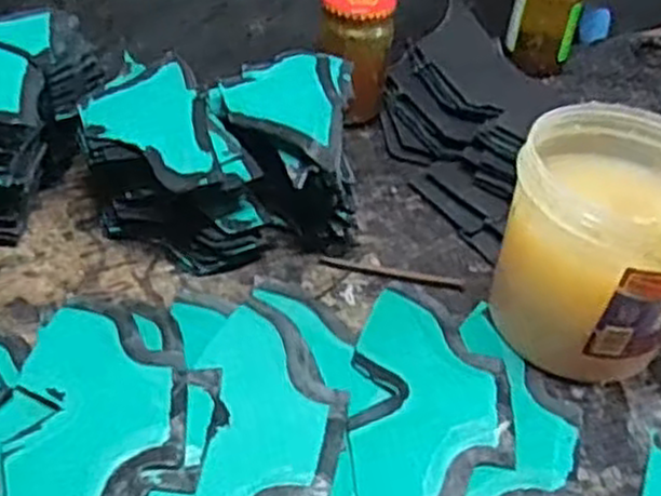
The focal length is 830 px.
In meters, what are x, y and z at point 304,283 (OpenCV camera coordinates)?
(-0.018, 0.024, 0.557)

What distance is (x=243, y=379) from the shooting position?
0.476 metres

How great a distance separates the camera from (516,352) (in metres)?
0.523

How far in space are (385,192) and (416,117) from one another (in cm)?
8.3

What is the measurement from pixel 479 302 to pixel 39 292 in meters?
0.286

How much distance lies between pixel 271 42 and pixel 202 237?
26.2 cm

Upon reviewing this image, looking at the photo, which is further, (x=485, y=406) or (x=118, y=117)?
(x=118, y=117)

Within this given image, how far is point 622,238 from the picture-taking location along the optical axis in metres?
0.433

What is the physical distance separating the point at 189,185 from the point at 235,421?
151 mm

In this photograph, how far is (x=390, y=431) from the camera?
0.462 meters

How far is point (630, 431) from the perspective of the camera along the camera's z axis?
0.489m

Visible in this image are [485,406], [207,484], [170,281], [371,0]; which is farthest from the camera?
[371,0]

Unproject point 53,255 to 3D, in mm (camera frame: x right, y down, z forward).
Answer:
(-187, 5, 554)

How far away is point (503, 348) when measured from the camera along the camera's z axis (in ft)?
1.720

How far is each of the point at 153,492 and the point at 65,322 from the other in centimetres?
14.0

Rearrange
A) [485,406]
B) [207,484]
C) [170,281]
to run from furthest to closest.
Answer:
1. [170,281]
2. [485,406]
3. [207,484]

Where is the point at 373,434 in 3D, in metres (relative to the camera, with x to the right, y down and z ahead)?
(0.023, 0.103, 0.460)

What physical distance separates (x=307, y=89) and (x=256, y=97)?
37mm

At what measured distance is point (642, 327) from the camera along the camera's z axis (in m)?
0.474

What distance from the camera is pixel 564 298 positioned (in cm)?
48.1

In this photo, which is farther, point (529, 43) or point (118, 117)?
point (529, 43)

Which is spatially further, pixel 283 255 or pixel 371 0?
pixel 371 0

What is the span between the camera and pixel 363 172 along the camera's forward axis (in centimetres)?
66.7
